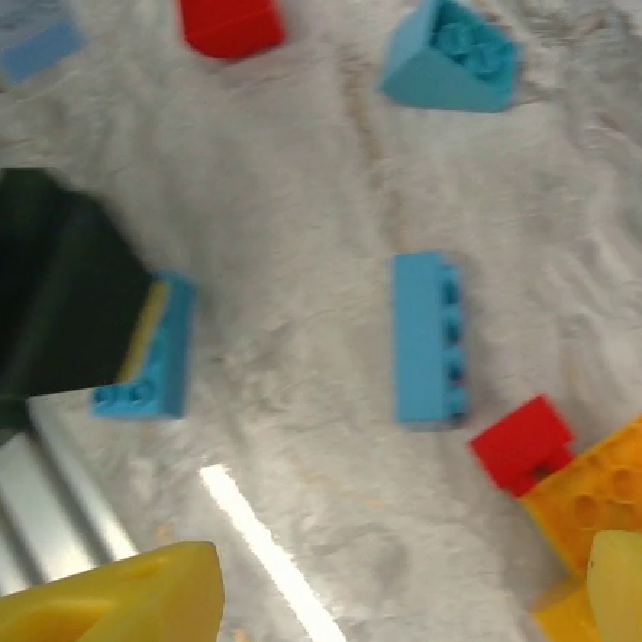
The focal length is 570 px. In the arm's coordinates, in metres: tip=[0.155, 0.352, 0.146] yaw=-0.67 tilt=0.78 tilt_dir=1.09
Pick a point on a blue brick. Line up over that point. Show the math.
Blue brick: pixel (429, 358)
Going straight down, the gripper lands at: (465, 548)
Error right in the picture ≈ -0.007 m
Error up in the picture ≈ 0.065 m
Picture right, in the arm's axes = (cos(yaw), sin(yaw)) = (cos(-0.67), sin(-0.67)) = (0.784, -0.621)
Picture up, in the arm's axes = (-sin(yaw), cos(yaw)) = (0.621, 0.784)
Move = error right × picture right + error up × picture up = -0.007 × (0.784, -0.621) + 0.065 × (0.621, 0.784) = (0.035, 0.055) m
Goal = tip + move = (0.155, 0.352) + (0.035, 0.055) = (0.190, 0.407) m
Length of the move = √(0.035² + 0.055²) = 0.065 m
Lined up before moving (within 0.02 m)? 0.065 ≥ 0.02, so no
